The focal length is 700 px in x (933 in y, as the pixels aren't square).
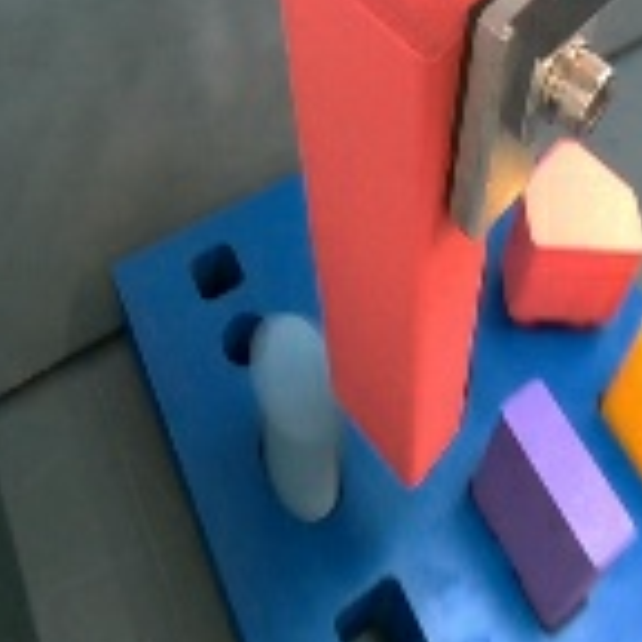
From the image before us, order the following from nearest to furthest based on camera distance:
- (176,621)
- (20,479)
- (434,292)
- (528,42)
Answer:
(528,42) < (434,292) < (176,621) < (20,479)

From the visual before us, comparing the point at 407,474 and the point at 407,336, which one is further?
the point at 407,474

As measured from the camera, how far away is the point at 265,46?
38.7cm

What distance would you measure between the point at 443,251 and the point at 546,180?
17.9 centimetres

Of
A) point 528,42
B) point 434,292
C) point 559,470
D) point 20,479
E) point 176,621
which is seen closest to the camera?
point 528,42

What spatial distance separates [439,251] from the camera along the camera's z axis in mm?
148

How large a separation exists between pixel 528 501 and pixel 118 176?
237mm

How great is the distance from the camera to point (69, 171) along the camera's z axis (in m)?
0.354

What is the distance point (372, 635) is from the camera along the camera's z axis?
1.038 ft

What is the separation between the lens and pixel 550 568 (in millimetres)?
260

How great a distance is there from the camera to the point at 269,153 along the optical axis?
400 millimetres

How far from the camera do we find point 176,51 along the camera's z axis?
0.367 metres

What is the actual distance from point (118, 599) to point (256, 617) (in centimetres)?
8.3

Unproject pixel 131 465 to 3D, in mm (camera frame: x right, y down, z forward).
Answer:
(-92, 53, 351)

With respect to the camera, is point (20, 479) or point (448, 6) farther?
point (20, 479)

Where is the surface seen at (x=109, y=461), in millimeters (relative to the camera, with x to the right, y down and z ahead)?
(-103, 51, 351)

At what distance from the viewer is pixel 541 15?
10.3 centimetres

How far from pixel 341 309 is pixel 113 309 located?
8.54 inches

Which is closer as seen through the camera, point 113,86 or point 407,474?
point 407,474

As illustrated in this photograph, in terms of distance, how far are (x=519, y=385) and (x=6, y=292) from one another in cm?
25.1

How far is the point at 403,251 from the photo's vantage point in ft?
0.477

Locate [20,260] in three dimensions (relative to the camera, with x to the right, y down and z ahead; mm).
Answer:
(-148, -23, 351)

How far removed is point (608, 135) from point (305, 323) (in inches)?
11.83
